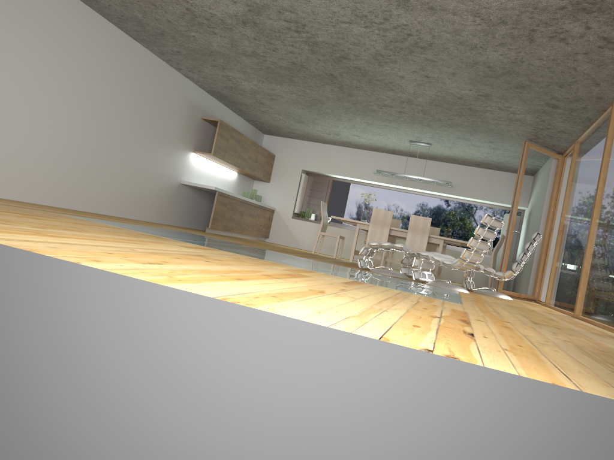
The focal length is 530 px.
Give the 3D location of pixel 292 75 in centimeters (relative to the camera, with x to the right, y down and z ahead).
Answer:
(-20, -194, 746)

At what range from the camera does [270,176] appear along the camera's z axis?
1230cm

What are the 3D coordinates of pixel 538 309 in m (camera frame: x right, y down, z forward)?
(2.62, 1.08, 6.02)

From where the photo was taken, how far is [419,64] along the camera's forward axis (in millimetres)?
6042

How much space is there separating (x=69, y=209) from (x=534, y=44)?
5589 mm

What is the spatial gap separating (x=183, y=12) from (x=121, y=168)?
2.60m

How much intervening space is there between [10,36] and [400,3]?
3.94 metres

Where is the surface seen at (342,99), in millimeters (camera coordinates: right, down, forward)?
(538, -1756, 8155)

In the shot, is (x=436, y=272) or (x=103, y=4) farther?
(x=436, y=272)

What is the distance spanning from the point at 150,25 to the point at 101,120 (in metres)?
1.40

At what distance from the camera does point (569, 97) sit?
20.0ft

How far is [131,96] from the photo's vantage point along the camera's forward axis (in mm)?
7508

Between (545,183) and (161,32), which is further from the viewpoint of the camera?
(545,183)

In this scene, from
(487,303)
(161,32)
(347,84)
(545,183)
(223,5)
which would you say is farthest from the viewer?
(545,183)

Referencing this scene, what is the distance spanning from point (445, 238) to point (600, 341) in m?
5.83

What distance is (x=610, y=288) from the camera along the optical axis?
481cm

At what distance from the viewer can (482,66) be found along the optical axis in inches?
225

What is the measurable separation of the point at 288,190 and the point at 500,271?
546 centimetres

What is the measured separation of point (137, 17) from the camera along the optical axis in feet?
21.1

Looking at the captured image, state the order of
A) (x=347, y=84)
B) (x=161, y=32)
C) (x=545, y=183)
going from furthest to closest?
(x=545, y=183)
(x=347, y=84)
(x=161, y=32)

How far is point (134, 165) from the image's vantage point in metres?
7.86

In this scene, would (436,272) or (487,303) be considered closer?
(487,303)

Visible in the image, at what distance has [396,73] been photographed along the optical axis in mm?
6512
